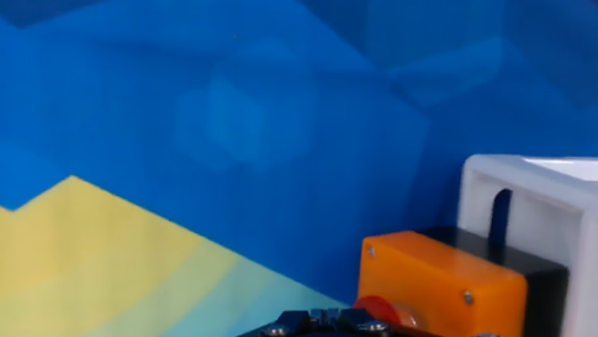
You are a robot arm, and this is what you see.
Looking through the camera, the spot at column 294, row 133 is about 11.4 inches away.
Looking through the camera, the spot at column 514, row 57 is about 12.2 inches away.
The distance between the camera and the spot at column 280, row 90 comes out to 11.2 inches.
